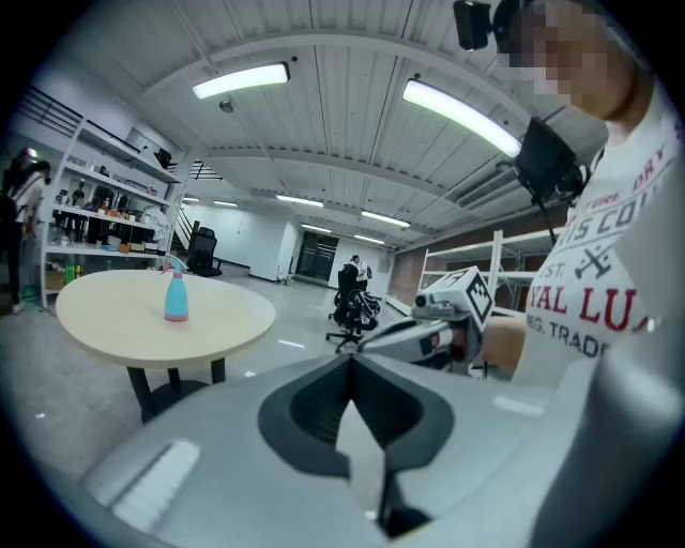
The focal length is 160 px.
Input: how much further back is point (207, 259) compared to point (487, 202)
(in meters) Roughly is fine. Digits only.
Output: 0.5
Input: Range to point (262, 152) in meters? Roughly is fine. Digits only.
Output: 2.4
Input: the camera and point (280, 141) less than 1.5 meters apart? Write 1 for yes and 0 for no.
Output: 0
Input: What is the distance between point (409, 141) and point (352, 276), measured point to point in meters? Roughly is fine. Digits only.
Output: 2.1
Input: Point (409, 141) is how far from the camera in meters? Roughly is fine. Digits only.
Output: 1.8
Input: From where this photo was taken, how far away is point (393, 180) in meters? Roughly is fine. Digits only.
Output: 2.5
